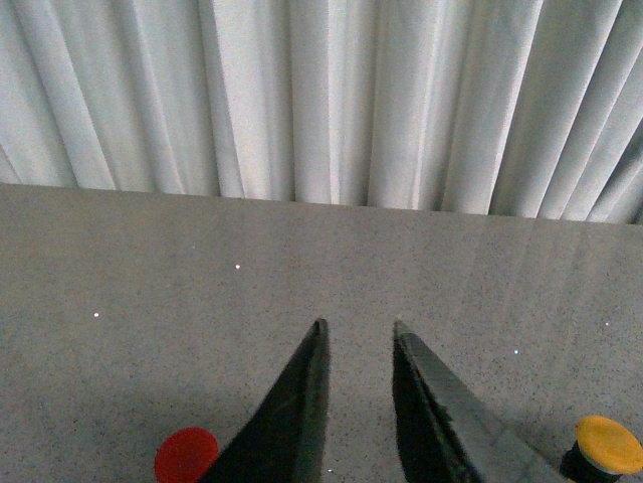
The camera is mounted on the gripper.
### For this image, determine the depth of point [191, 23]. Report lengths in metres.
0.572

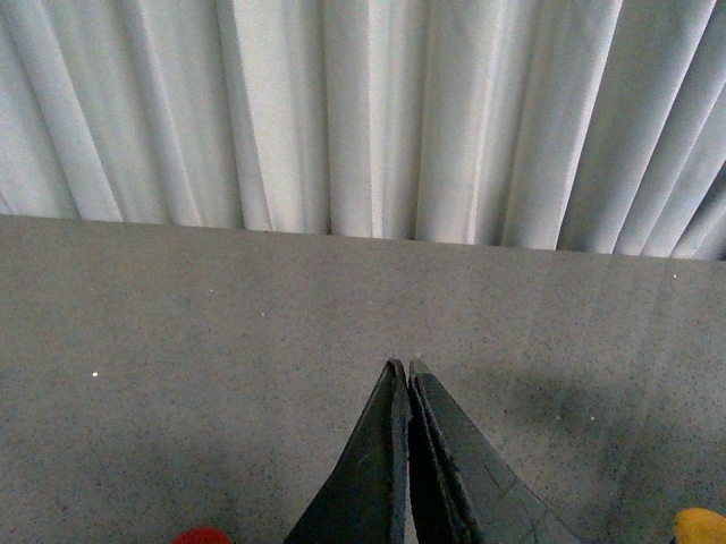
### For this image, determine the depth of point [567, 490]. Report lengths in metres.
0.336

